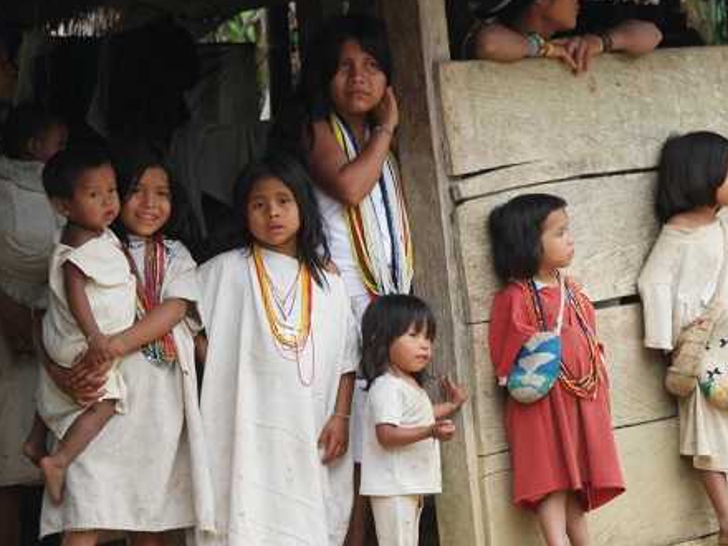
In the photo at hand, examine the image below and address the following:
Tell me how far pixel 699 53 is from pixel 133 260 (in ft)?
6.92

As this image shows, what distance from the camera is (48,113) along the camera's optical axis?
17.3ft

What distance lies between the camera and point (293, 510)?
472 cm

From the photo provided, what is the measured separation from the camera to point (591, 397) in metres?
5.11

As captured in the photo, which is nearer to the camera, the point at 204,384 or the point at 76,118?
the point at 204,384

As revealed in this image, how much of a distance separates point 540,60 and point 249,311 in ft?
4.11

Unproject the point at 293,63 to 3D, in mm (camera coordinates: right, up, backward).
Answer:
(-416, 1252, -10522)

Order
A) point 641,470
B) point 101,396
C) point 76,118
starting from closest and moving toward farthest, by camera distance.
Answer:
point 101,396 → point 641,470 → point 76,118

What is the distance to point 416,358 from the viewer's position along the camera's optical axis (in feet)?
15.7

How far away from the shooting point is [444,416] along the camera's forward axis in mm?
4856

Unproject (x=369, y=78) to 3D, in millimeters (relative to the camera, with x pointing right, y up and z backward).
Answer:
(18, 547, -4926)

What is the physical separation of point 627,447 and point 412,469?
0.94 metres

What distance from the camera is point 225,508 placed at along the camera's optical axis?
470 centimetres

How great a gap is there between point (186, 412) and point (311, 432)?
0.34 meters

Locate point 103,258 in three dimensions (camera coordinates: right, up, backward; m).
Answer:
(-0.68, 0.04, -4.62)

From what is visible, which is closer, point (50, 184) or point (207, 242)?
point (50, 184)

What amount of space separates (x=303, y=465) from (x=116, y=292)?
682 millimetres

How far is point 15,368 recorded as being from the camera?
522 centimetres

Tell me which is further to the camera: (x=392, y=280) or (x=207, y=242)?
(x=207, y=242)

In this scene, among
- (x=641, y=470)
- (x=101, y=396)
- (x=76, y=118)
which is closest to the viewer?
(x=101, y=396)

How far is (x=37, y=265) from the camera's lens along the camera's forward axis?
16.8ft

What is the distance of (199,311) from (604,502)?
53.1 inches

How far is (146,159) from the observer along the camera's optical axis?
15.7 feet
